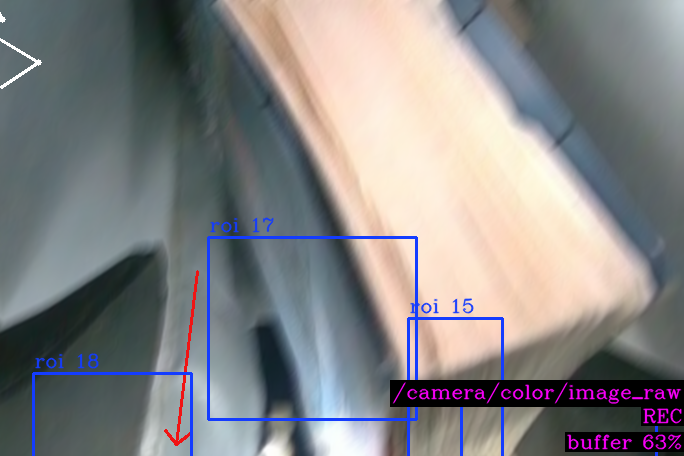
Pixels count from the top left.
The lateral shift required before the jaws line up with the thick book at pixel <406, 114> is 0.014 metres to the right.
